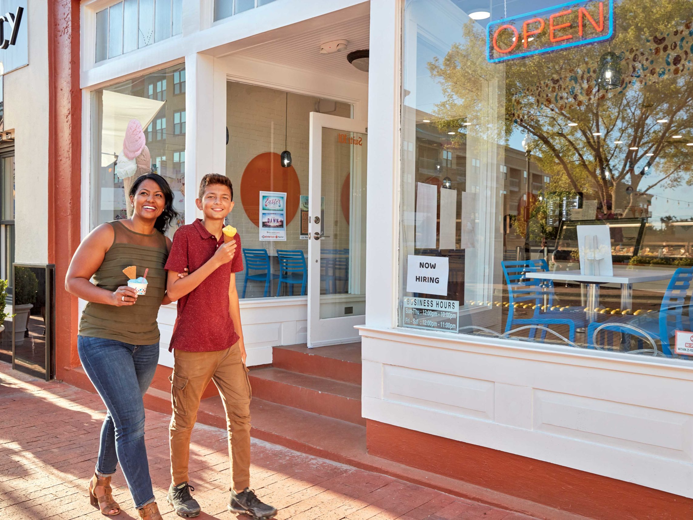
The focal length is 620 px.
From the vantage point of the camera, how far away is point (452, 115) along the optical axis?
4.13 metres

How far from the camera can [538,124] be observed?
759 centimetres

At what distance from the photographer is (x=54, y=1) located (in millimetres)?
6640

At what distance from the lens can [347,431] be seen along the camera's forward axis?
432cm

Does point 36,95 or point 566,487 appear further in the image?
point 36,95

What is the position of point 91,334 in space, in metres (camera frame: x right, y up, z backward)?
(-1.19, -0.35, -2.89)

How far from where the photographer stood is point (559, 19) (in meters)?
3.38

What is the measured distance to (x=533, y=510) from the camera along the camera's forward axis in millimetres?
3118

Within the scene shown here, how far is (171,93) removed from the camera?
5702 mm

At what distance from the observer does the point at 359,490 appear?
349cm

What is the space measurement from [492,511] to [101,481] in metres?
2.02

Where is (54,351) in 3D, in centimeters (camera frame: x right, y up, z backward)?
(-313, -99, -664)

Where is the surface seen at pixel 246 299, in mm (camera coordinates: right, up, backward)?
(-922, -366, -5704)

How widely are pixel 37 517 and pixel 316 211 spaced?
137 inches

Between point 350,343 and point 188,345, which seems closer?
point 188,345

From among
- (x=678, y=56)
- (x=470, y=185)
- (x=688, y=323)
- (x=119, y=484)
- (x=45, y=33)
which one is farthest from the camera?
(x=45, y=33)

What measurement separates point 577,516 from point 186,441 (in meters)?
2.00

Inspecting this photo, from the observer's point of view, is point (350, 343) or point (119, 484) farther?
point (350, 343)

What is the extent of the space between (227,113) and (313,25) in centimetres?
154

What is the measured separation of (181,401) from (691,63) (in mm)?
4262

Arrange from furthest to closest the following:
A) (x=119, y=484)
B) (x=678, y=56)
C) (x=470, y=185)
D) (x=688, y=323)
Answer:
(x=678, y=56) > (x=470, y=185) > (x=119, y=484) > (x=688, y=323)

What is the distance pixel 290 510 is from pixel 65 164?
4.85 metres

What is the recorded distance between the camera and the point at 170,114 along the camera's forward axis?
5.74 m
